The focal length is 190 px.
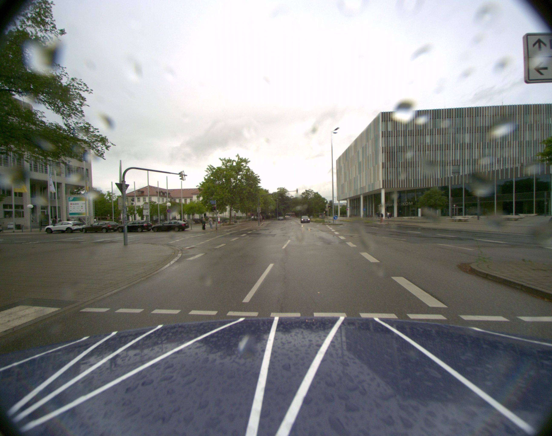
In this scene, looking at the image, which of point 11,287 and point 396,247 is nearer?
point 11,287

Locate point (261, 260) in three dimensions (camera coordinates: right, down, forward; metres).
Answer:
(-0.62, 1.58, 7.56)

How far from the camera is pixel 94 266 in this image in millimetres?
7124

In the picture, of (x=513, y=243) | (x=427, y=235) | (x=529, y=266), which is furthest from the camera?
(x=427, y=235)

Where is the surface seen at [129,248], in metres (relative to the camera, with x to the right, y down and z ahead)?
(-9.01, 1.73, 11.83)

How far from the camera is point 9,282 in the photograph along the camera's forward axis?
532 centimetres

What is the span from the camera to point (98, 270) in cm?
656

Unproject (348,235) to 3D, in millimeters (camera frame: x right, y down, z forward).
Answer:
(5404, 1125, 14631)

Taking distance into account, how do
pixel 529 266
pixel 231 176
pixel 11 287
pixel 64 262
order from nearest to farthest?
pixel 11 287
pixel 529 266
pixel 64 262
pixel 231 176

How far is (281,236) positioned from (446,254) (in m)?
10.1

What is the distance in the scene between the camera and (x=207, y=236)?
17521 millimetres

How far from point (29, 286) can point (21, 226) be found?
47.4 m

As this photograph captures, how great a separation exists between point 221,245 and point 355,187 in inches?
2657

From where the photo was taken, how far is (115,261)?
783 cm

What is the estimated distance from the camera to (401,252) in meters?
7.66

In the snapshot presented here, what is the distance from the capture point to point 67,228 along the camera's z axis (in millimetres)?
25457

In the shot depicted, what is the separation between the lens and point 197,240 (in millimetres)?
14532

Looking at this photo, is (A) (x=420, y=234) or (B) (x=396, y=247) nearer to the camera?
(B) (x=396, y=247)

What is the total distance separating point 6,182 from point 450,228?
68962 millimetres

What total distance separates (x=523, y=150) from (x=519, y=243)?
66.7 metres

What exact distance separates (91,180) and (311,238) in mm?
55710

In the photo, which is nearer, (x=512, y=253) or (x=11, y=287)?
(x=11, y=287)

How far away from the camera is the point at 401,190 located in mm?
58087
